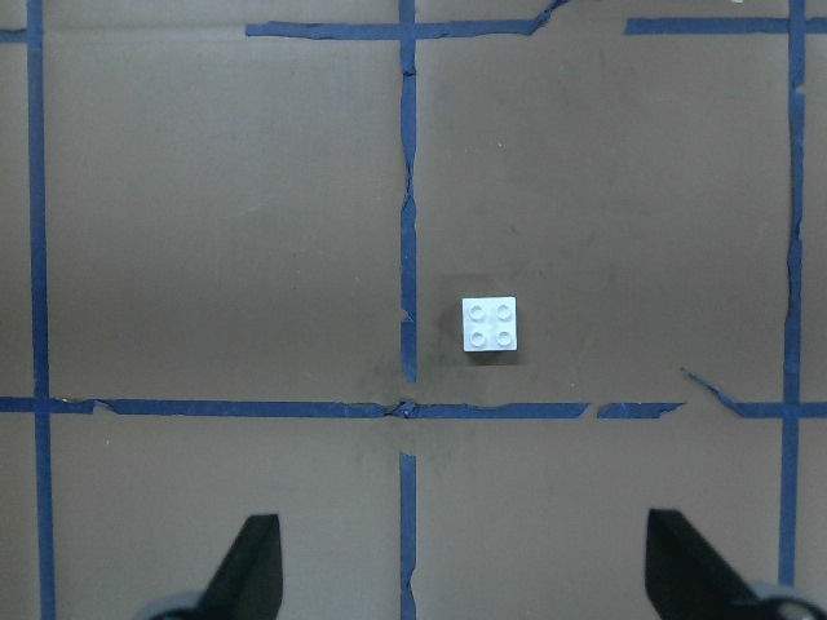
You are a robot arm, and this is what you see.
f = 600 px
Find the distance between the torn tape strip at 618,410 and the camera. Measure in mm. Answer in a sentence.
The camera is 377 mm from the torn tape strip at 618,410.
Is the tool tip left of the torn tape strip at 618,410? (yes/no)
Yes
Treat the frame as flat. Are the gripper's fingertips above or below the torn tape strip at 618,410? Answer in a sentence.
The gripper's fingertips appear below the torn tape strip at 618,410 in the frame.
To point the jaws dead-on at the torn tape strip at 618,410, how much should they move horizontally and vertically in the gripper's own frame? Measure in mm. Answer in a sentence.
To line the gripper up with the torn tape strip at 618,410 in its own frame, it should move 114 mm to the right and 29 mm down.
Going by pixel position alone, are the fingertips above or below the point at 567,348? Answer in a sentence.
The fingertips appear below the point at 567,348 in the photo.
